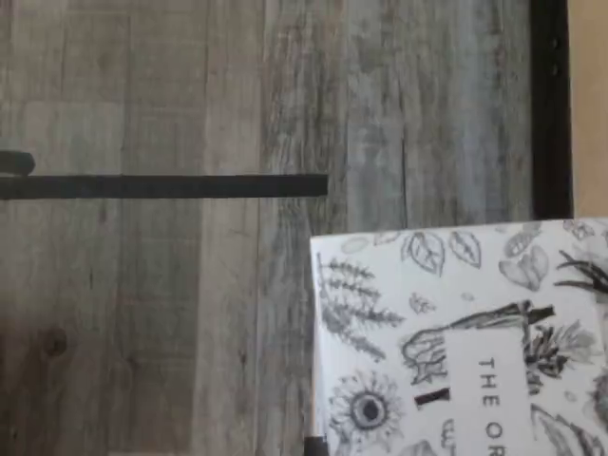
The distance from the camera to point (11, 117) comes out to 473 millimetres.
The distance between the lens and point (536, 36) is 485 millimetres.
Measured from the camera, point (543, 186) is 466 millimetres away.
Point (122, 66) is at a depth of 482 millimetres.
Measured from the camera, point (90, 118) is 475 millimetres away.
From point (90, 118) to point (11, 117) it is 64 millimetres.
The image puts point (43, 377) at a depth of 447 millimetres.
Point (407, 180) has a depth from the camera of 472 millimetres.
